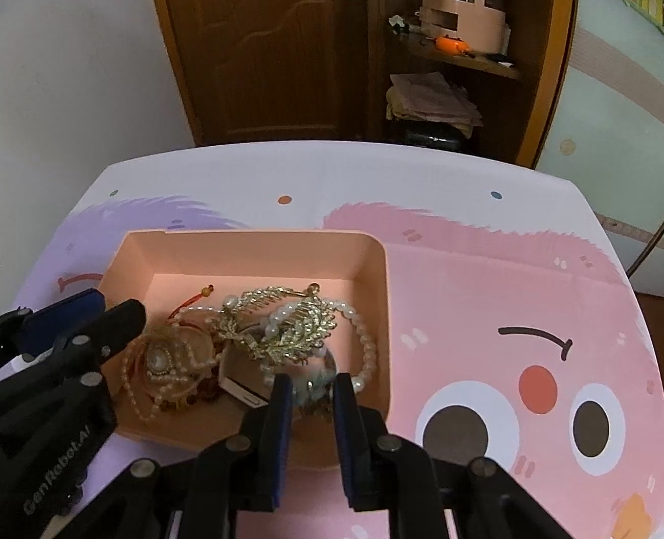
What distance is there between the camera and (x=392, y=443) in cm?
7.1

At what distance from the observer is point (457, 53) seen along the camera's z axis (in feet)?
1.861

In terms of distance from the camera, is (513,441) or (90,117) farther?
(90,117)

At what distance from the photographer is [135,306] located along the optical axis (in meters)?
0.126

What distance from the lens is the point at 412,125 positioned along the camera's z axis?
920mm

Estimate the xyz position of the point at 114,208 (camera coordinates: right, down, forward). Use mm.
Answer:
(-245, -77, 290)

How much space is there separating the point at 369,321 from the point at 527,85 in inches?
29.71

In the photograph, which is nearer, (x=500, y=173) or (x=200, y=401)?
(x=200, y=401)

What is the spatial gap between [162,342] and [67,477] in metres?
0.144

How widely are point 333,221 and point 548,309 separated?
0.189m

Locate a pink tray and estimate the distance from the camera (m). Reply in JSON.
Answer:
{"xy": [254, 251], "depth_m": 0.197}

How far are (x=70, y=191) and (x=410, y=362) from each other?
1.013 meters

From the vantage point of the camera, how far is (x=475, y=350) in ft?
0.599

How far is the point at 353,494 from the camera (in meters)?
0.058

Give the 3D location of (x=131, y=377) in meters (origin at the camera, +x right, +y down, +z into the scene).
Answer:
(-0.131, 0.068, 0.166)

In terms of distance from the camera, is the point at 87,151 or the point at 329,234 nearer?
the point at 329,234

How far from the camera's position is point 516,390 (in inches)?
6.42

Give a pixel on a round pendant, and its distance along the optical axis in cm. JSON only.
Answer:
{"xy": [159, 361], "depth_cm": 17.0}

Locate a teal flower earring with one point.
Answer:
[318,384]

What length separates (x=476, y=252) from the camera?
0.235m
